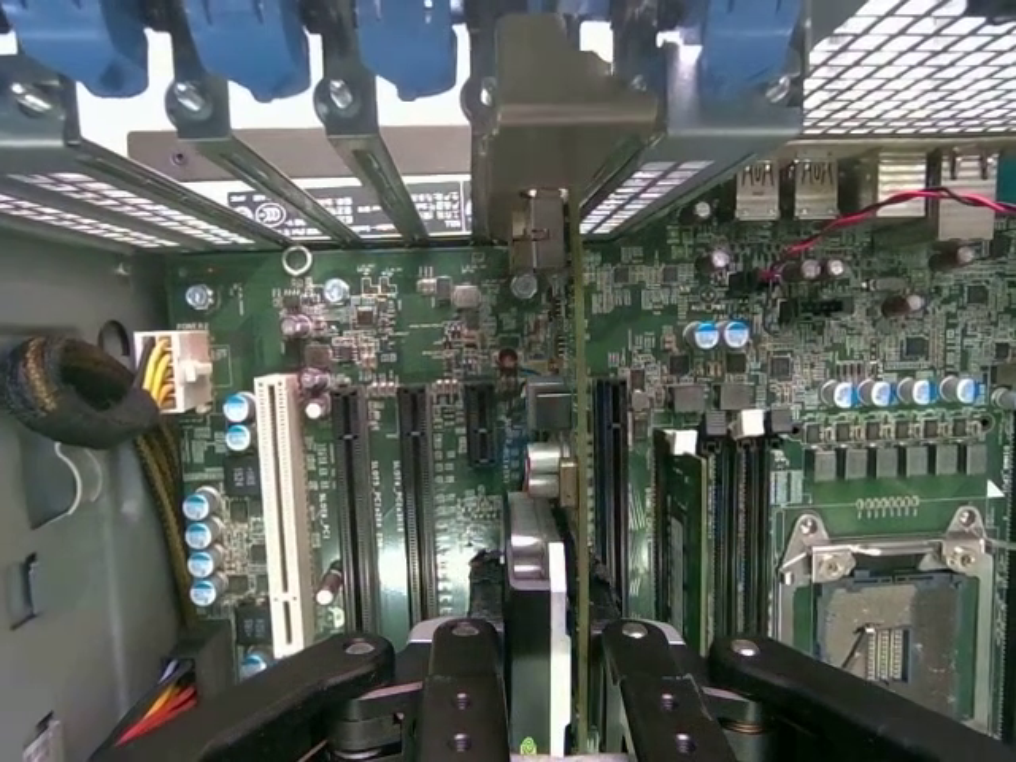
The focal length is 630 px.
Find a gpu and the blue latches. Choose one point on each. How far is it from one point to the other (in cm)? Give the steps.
Gpu: at (543, 610), depth ≈ 11.6 cm
Blue latches: at (256, 38), depth ≈ 7.2 cm
Gap in the image plane ≈ 9.0 cm
Depth gap = 11.6 - 7.2 = 4.4 cm
Total distance = √(gap in the image plane² + depth gap²) = √(9.0² + 4.4²) = 10.0 cm
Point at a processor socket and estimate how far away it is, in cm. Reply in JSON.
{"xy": [889, 610], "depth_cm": 20.8}
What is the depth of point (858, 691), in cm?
8.7
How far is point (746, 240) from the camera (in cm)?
19.6
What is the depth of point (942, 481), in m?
0.207
